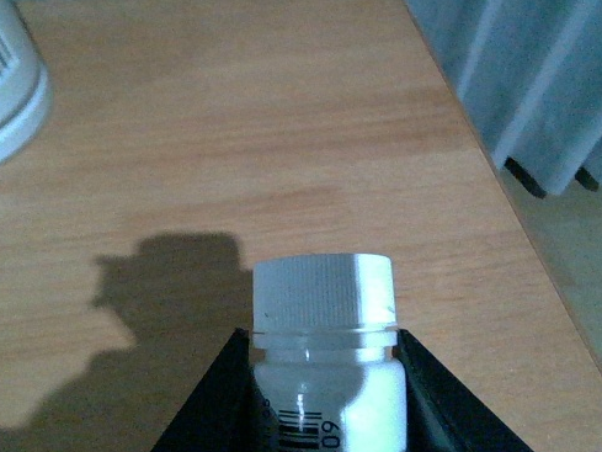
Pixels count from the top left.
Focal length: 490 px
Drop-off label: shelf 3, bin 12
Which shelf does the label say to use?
Shelf 3

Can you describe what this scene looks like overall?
A dark gripper holds a small container with a ridged white cap above a brown wood-grain surface, with a shadow falling to the left. Part of a rounded white object shows at the top left, and folded blue material hangs at the top right.

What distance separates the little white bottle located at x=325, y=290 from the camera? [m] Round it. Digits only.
0.08

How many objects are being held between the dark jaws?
There is one object held between the jaws.

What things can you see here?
White-capped container, dark gripper jaws, wooden surface, rounded white object, blue folded material

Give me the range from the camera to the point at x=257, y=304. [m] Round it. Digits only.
0.09

